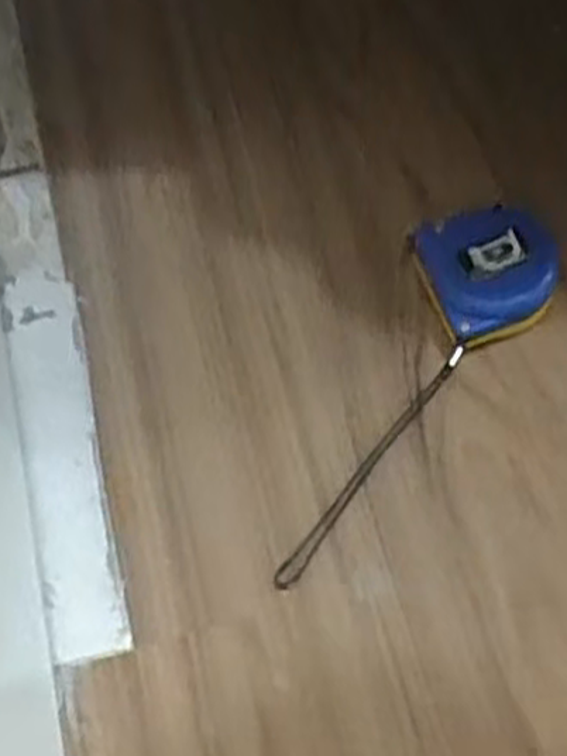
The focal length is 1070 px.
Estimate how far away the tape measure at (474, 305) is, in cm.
52.6
